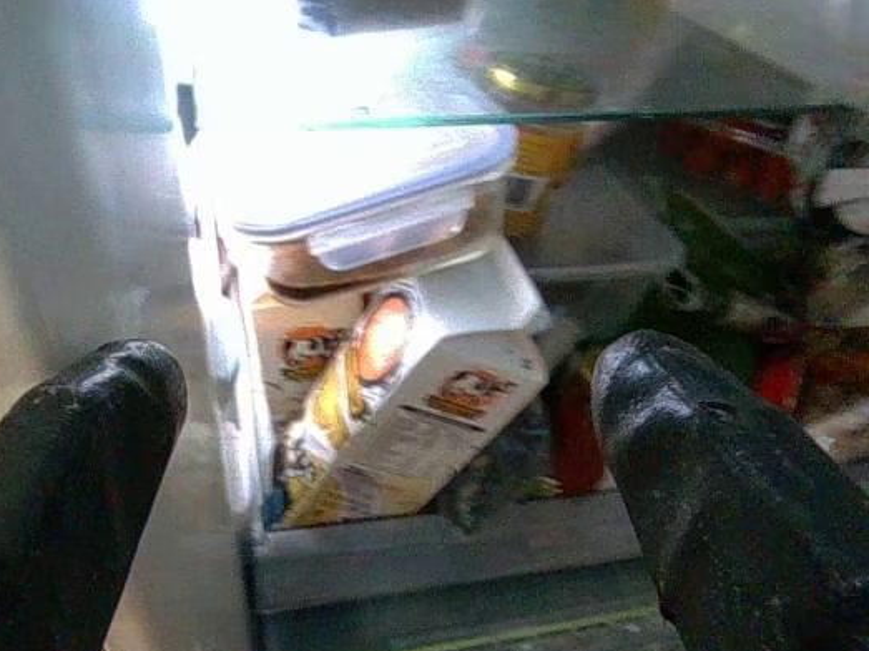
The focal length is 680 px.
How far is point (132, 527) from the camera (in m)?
0.088
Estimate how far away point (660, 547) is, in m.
0.081
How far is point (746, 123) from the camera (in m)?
0.425
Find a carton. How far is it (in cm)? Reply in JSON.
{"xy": [439, 364], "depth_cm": 30.8}
